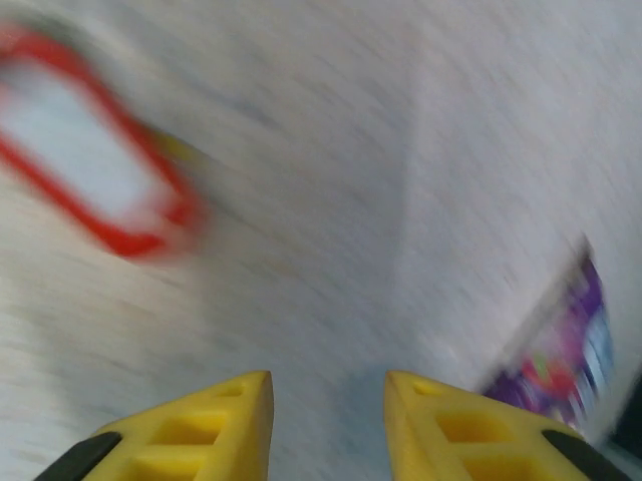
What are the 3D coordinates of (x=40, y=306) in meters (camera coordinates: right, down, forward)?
(-0.058, 0.013, 0.079)

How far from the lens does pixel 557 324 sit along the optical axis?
0.218 m

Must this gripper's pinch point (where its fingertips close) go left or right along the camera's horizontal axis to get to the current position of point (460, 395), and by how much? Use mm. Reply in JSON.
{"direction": "right", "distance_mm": 26}

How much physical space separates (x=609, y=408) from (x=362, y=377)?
1.668 ft

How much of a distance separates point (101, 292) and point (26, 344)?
0.017 meters

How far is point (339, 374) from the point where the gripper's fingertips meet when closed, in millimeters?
54

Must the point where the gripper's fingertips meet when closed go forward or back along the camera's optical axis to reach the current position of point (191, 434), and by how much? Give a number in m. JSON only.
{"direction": "back", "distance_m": 0.019}

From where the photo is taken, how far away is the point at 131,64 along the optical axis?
0.073 metres

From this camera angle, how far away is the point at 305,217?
4.31 inches

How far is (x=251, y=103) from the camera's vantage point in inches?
3.49

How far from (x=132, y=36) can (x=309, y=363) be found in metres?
0.105

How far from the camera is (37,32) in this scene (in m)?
0.064

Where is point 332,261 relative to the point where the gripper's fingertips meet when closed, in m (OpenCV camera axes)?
(0.002, -0.030, 0.029)

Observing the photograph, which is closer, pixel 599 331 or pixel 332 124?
pixel 332 124

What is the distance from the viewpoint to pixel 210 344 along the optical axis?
10.7 centimetres

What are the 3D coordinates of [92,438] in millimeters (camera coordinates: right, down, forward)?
(-38, 32, 64)

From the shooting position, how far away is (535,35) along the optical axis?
137 mm

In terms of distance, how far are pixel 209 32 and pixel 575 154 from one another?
7.09 inches

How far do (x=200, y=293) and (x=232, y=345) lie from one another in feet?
0.069

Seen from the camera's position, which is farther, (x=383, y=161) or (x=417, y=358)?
(x=417, y=358)

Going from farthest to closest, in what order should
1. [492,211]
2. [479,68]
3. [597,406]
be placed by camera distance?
1. [597,406]
2. [492,211]
3. [479,68]

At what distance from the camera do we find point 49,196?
0.073 meters

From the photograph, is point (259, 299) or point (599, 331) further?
point (599, 331)

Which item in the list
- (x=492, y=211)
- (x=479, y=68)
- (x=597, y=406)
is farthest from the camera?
(x=597, y=406)

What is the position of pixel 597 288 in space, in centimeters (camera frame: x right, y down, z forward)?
(15.9, 2.5, 22.4)

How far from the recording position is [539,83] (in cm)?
14.9

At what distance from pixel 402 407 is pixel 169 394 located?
66mm
